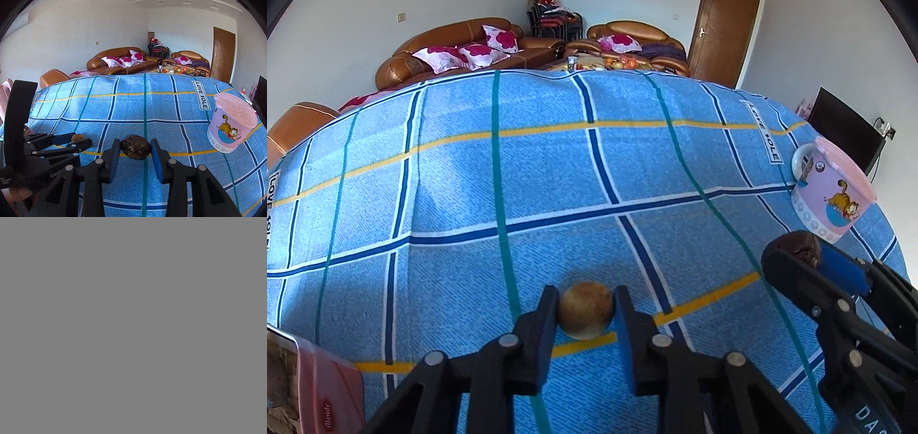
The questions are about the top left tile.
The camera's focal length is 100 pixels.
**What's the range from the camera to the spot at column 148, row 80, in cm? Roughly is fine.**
26 cm

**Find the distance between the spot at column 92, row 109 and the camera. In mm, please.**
243 mm

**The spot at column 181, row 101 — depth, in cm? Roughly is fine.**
23 cm

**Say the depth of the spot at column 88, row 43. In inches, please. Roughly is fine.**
73 in

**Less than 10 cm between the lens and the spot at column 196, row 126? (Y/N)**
N

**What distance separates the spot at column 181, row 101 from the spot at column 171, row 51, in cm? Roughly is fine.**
406 cm

